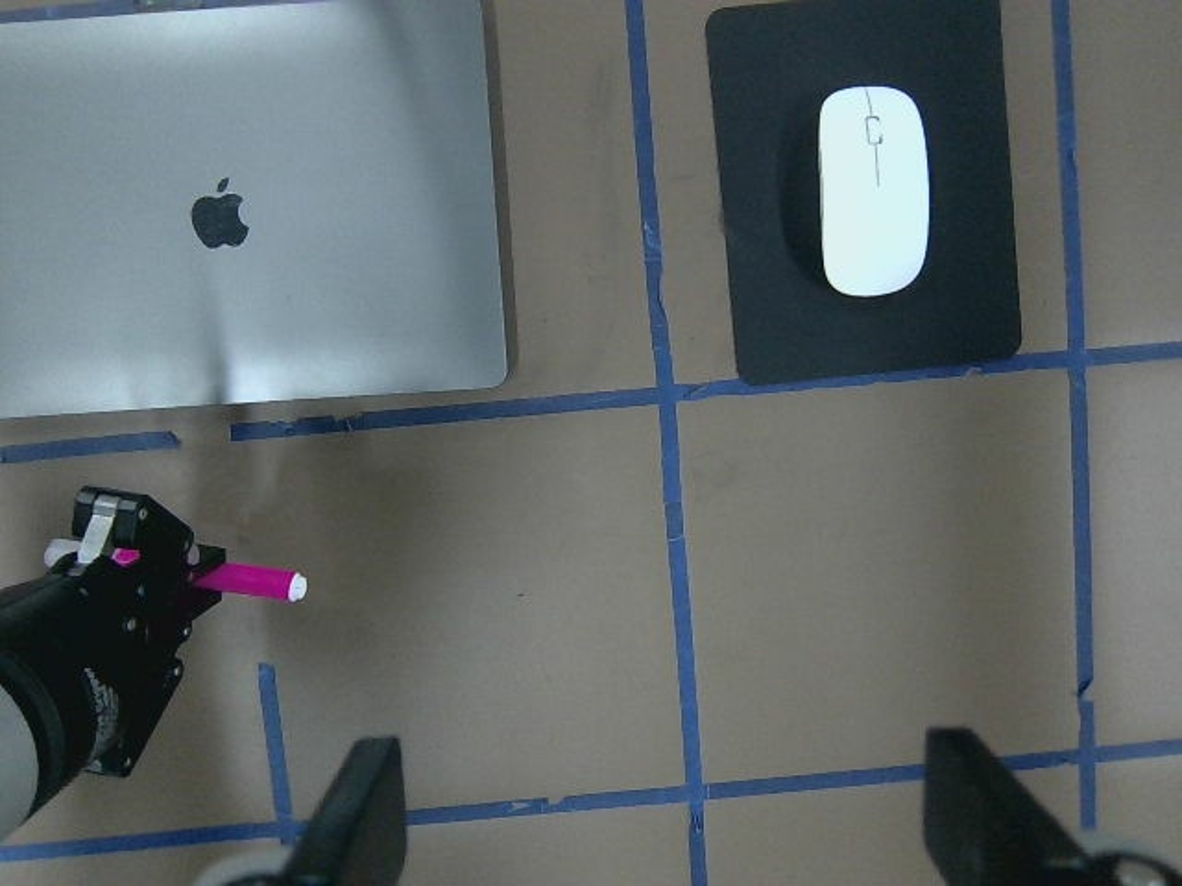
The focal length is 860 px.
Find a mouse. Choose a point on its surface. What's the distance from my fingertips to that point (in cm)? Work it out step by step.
Where the fingertips would meet: pixel (657, 752), depth ≈ 16.0 cm
Mouse: pixel (872, 143), depth ≈ 45.9 cm
Forward = object depth - fingertip depth = 45.9 - 16.0 = 29.9 cm
Right of the fingertips ≈ 13.7 cm
Down from the fingertips ≈ -21.8 cm
Distance = √(forward² + right² + down²) = √(29.9² + 13.7² + (-21.8)²) = 39.5 cm
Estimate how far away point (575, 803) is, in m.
0.52
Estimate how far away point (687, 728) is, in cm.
51.1
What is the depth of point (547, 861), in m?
0.52
